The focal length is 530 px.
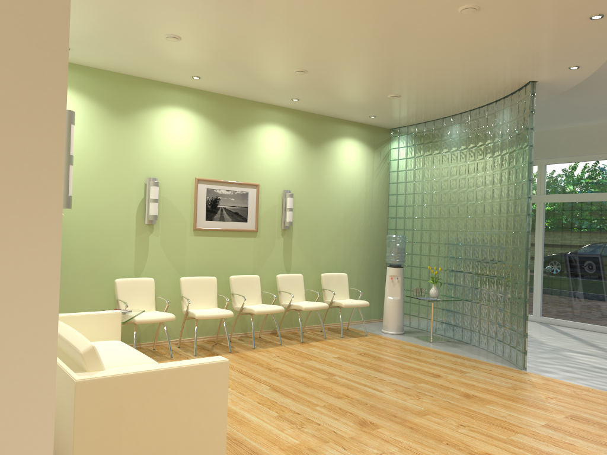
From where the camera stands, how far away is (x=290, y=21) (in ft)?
15.1

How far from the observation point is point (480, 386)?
17.6ft

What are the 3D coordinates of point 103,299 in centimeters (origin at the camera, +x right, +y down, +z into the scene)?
(-239, 86, 627)

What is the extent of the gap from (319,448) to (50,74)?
290 centimetres

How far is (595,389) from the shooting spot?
540cm

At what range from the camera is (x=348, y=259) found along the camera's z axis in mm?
8624

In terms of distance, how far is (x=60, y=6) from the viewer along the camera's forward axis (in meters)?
2.15

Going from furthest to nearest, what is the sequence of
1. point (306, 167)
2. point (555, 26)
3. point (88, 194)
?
point (306, 167) > point (88, 194) > point (555, 26)

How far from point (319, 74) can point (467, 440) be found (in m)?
4.15

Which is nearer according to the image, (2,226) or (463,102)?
(2,226)

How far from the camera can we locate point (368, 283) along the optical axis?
29.2 ft

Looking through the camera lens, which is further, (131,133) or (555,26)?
(131,133)

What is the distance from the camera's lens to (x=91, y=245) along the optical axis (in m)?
6.18

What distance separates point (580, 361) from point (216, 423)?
211 inches

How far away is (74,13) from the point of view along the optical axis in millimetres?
4587

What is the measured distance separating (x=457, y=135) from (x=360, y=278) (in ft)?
9.04

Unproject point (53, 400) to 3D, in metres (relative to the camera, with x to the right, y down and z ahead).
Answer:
(-1.03, 0.71, 2.16)

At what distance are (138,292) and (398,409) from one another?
3.41 metres

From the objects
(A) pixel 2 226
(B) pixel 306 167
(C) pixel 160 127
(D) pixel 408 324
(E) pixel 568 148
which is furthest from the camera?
(E) pixel 568 148

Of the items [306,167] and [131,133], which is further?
[306,167]

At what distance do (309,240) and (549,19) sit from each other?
4.66 m

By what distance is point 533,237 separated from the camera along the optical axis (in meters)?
9.82

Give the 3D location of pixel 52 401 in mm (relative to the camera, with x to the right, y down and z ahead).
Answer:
(-1028, 713, 2153)
